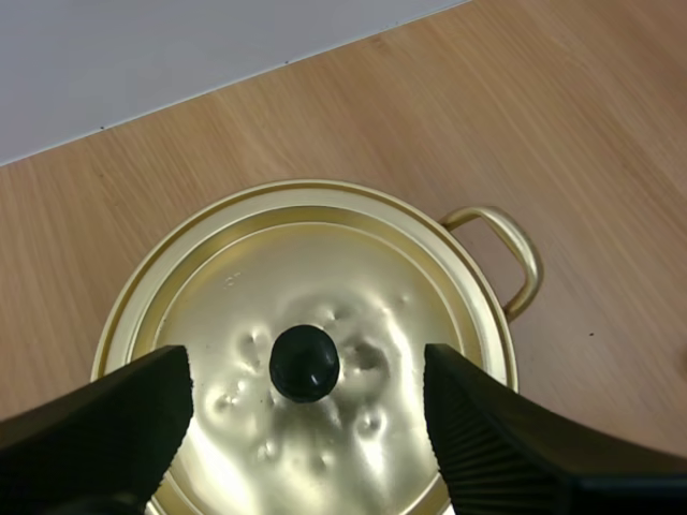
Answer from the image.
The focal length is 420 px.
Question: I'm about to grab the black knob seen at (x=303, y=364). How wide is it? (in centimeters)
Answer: ~2.7 centimeters.

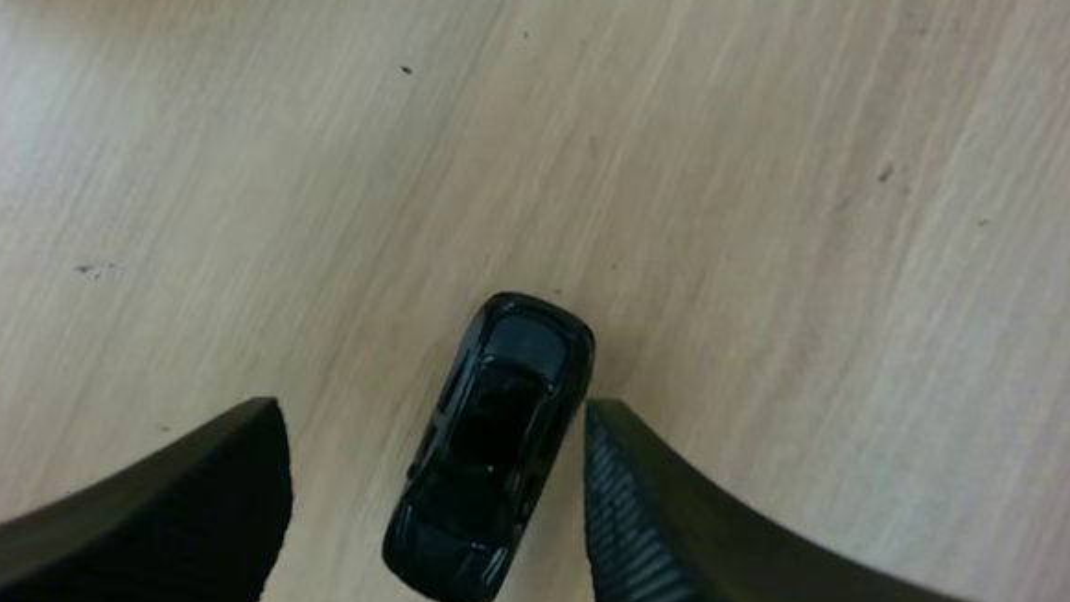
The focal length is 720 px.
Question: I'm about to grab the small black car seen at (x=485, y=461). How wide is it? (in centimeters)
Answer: ~2.7 centimeters.

